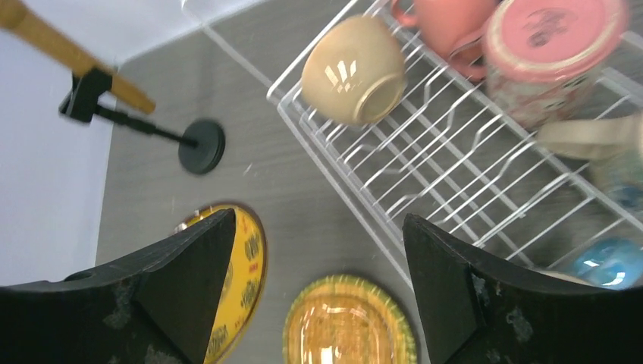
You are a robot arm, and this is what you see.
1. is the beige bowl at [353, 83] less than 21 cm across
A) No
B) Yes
B
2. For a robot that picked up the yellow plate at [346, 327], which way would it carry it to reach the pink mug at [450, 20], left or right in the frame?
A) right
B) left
A
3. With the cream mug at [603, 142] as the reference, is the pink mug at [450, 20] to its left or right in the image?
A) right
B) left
B
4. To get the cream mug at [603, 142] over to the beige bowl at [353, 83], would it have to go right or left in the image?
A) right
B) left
B
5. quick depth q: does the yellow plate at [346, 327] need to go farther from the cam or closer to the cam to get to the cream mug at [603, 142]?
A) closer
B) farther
A
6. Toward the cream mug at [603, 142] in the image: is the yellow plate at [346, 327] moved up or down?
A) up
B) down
A
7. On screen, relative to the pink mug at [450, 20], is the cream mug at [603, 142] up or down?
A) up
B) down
B
